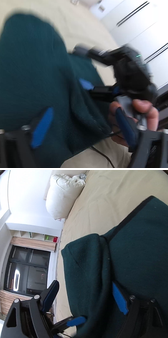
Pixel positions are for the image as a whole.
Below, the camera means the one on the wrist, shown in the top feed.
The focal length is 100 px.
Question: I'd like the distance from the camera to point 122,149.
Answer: 22.8 centimeters.

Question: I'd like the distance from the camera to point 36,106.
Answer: 13.7 centimeters.

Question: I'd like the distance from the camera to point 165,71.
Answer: 121.7 centimeters.

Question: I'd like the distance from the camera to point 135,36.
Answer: 151.2 centimeters.

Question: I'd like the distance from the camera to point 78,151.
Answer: 14.5 centimeters.

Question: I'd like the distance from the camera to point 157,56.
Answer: 130.2 centimeters.

